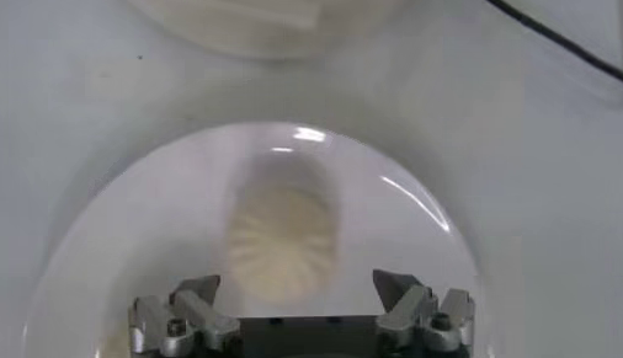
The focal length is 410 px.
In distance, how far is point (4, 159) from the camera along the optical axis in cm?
26.4

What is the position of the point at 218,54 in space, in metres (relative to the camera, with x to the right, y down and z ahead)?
(-0.071, -0.094, 0.310)

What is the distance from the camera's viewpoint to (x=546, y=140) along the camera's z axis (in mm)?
364

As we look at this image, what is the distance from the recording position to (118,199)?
25.9 cm

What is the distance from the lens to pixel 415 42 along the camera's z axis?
350 mm

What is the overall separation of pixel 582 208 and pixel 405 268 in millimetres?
176

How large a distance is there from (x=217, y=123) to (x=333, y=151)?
88 mm

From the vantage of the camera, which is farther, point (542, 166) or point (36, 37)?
point (542, 166)

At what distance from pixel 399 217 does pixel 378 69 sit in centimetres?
12.1

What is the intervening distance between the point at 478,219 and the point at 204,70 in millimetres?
245

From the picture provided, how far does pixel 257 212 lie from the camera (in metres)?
0.290

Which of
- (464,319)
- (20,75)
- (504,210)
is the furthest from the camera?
(504,210)

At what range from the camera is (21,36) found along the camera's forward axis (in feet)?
0.919

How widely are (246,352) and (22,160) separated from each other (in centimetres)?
22.4

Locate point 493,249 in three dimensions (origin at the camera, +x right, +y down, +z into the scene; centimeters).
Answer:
(14.6, 5.7, 33.4)

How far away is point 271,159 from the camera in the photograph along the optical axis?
0.293 metres

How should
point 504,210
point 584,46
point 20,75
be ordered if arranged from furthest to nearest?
point 584,46
point 504,210
point 20,75

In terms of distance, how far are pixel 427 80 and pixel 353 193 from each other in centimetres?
12.0

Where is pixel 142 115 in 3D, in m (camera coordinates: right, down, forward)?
(-0.123, -0.046, 0.289)

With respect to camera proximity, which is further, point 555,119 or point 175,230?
point 555,119

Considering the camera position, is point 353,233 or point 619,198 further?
point 619,198

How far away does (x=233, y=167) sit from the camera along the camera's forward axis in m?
0.286

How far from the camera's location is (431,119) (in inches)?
13.43
